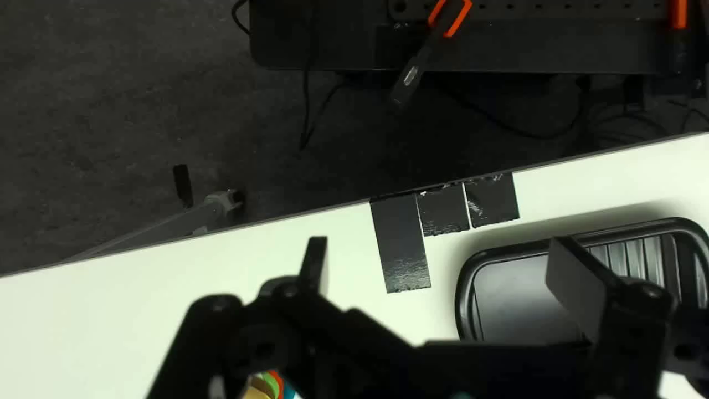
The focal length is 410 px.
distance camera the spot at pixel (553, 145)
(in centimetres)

roughly 123.9 centimetres

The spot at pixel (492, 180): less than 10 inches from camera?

no

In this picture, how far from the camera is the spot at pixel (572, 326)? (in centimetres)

roughly 44.5 centimetres

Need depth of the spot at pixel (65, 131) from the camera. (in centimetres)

roughly 144.0 centimetres

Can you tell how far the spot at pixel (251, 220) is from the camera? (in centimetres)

roughly 140.2 centimetres

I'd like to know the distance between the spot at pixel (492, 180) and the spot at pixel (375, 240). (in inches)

roughly 5.6 inches

